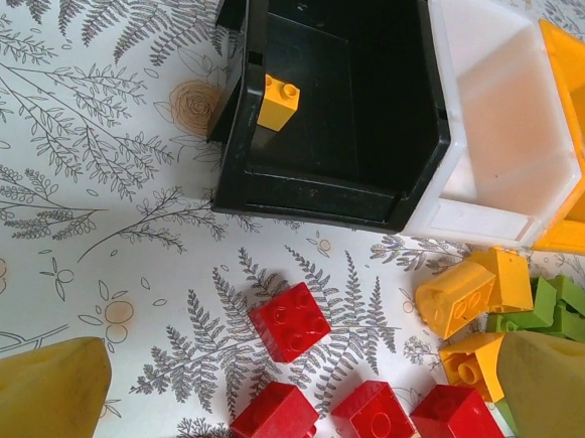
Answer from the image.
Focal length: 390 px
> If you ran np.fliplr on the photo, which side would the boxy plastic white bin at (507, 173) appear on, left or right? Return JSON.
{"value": "left"}
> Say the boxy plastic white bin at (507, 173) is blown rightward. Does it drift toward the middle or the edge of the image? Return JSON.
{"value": "the edge"}
